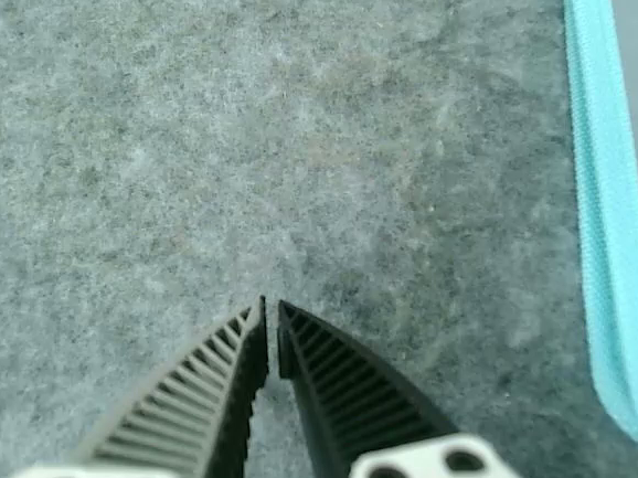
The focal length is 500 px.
Which is at less depth: pixel (x=229, y=94) or pixel (x=460, y=288)? Reply in plain English. -> Pixel (x=460, y=288), by the look of it.
How far off is pixel (x=328, y=116) from whoever took this picture? Reply in plain English. -> Roughly 165 mm.
Taking 94 mm as the threshold, is pixel (x=24, y=182) beyond it from the camera? -> yes
Estimate the real-world distance between pixel (x=434, y=39) and pixel (x=442, y=246). Reply in plain English. -> I get 72 mm.
